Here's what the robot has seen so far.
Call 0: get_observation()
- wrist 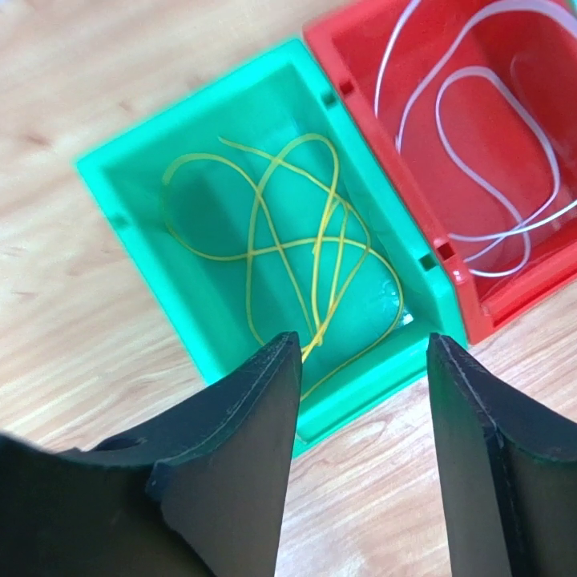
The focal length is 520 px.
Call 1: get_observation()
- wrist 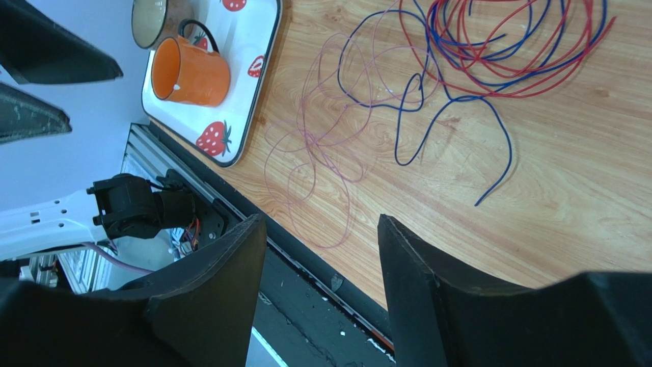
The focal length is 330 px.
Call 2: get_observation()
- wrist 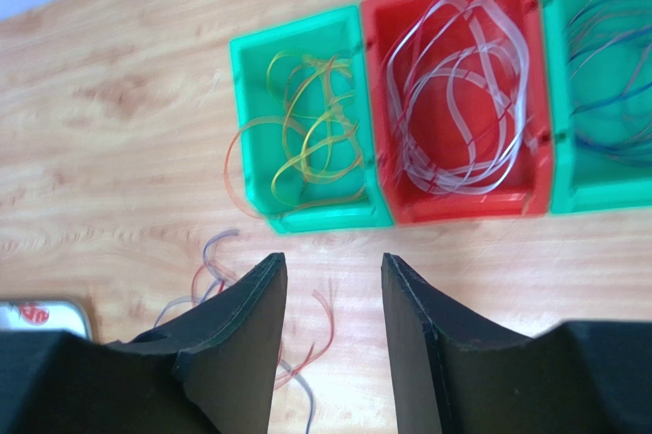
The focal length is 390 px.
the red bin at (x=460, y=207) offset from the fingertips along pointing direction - 127 mm.
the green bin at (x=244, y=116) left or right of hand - Left.
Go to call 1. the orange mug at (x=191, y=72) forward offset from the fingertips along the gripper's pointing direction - 326 mm.
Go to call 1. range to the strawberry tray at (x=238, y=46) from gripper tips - 434 mm.
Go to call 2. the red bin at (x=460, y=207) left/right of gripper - Right.
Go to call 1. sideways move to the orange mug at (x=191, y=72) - Left by 182 mm.
